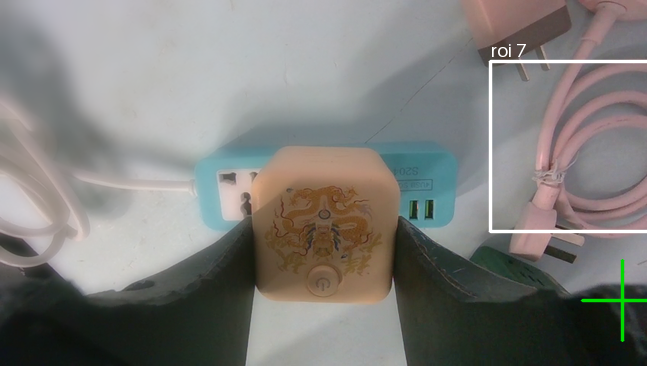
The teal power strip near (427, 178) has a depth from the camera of 194 mm.
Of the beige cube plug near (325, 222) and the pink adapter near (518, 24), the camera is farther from the pink adapter.
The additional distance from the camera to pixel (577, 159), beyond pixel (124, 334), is 163 mm.
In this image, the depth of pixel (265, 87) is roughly 214 mm.
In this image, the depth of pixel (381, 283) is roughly 130 mm.
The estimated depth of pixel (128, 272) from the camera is 260 mm.
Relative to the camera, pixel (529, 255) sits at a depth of 204 mm.
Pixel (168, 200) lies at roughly 240 mm from the camera.
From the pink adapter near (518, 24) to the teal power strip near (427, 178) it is 94 mm.
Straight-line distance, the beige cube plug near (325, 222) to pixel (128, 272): 217 mm.
